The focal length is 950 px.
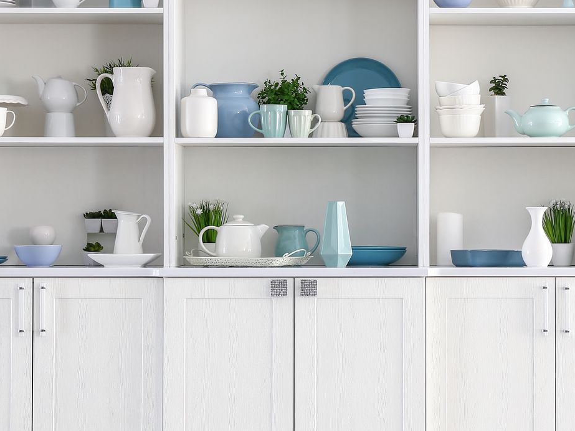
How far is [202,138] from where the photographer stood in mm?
3269

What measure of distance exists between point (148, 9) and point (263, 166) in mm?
688

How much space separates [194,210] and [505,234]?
1.14 m

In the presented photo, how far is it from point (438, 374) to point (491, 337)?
8.4 inches

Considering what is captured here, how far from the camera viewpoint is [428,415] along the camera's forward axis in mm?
3082

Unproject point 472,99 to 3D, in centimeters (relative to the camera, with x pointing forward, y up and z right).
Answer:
(323, 40, 64)

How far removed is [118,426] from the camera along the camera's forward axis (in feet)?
10.4

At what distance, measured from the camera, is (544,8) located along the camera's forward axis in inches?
126

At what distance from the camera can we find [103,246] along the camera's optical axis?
3.55 metres

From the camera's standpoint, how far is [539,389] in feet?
9.97

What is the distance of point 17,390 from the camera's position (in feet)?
10.5

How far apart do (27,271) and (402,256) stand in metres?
1.26

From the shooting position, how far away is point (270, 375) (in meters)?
3.10

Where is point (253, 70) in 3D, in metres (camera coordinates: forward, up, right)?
(3.54, 0.54, -0.12)

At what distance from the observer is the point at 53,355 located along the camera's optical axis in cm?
319

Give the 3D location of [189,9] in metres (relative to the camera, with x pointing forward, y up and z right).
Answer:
(3.56, 0.76, -0.35)

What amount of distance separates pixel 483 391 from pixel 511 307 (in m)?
0.29

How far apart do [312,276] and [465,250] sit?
53 cm
